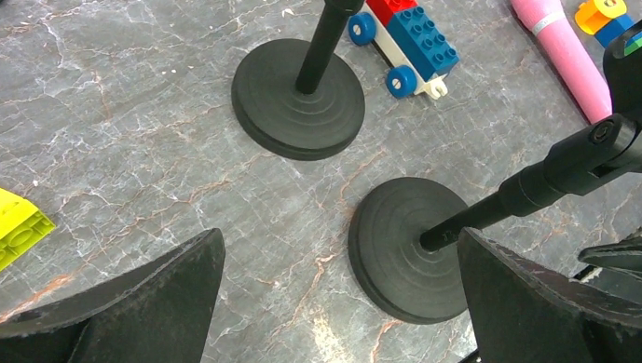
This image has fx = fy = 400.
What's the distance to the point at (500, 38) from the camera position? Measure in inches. Close to 17.8 in.
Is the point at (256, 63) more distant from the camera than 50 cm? No
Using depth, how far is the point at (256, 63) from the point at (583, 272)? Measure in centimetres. Around 34.5 cm.
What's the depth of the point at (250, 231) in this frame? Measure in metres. 0.284 m, roughly.
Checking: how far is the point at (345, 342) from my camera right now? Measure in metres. 0.271 m, roughly.
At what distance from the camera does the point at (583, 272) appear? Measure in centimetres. Maybe 35.5 cm.
